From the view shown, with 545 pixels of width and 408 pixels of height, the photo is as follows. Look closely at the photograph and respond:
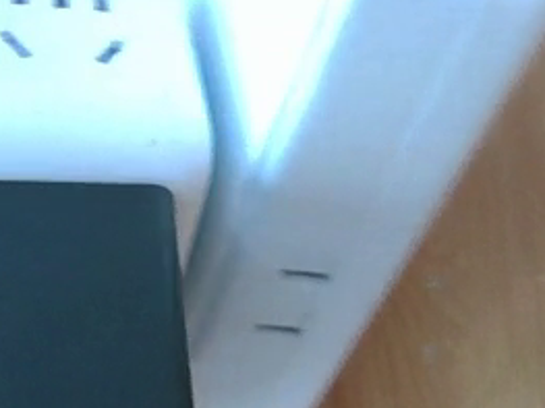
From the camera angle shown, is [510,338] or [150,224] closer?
[150,224]

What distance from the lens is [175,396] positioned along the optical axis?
0.099 m

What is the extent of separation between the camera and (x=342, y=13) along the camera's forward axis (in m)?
0.108

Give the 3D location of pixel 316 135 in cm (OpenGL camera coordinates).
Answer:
(0.5, 0.8, -11.7)

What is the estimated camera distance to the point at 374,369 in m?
0.206

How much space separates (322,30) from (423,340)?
100 millimetres

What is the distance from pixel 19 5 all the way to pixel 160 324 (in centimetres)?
5.5

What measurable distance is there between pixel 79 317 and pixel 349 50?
0.146 ft

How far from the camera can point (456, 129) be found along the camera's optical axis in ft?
0.396

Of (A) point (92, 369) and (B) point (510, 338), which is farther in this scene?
(B) point (510, 338)

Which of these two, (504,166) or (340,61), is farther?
(504,166)

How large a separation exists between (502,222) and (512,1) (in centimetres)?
7.5

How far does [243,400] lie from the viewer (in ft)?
0.501

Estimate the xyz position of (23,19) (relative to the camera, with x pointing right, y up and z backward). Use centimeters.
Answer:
(-3.6, 2.7, -12.7)

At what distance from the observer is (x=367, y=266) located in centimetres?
13.6

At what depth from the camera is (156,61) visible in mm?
127

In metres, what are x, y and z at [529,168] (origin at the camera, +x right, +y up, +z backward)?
(0.045, 0.006, -0.175)

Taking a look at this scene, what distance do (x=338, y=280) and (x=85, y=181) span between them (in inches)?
1.66

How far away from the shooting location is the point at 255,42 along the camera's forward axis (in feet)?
0.406

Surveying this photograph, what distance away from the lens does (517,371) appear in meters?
0.170

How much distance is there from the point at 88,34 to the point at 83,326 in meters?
0.047
